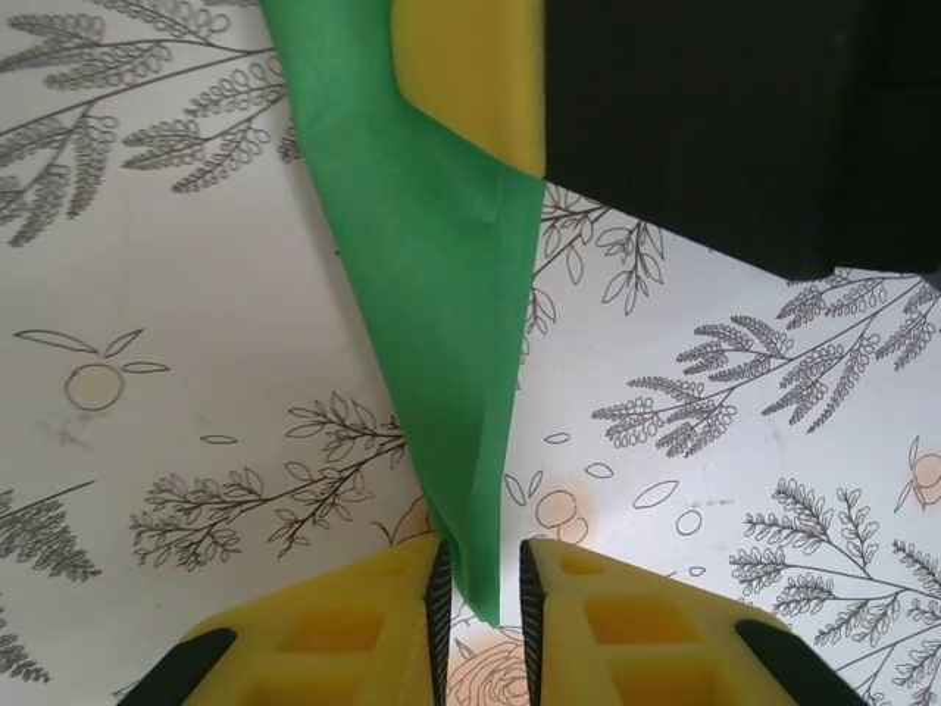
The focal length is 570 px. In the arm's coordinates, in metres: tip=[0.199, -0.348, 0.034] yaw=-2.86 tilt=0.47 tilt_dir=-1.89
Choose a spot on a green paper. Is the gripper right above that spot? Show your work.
Green paper: pixel (433, 221)
Spot straight below the gripper: (462, 529)
Error right in the picture: about -0.005 m
Error up in the picture: about 0.058 m
Picture right, in the arm's axes = (cos(yaw), sin(yaw)) = (cos(-2.86), sin(-2.86)) = (-0.961, -0.278)
Picture up, in the arm's axes = (-sin(yaw), cos(yaw)) = (0.278, -0.961)
Move = error right * picture right + error up * picture up = -0.005 * (-0.961, -0.278) + 0.058 * (0.278, -0.961) = (0.021, -0.054) m
Goal = tip + move = (0.199, -0.348) + (0.021, -0.054) = (0.220, -0.402) m
Length of the move = sqrt(0.021^2 + (-0.054)^2) = 0.058 m
Lined up (within 0.02 m)? 0.058 >= 0.02, so no
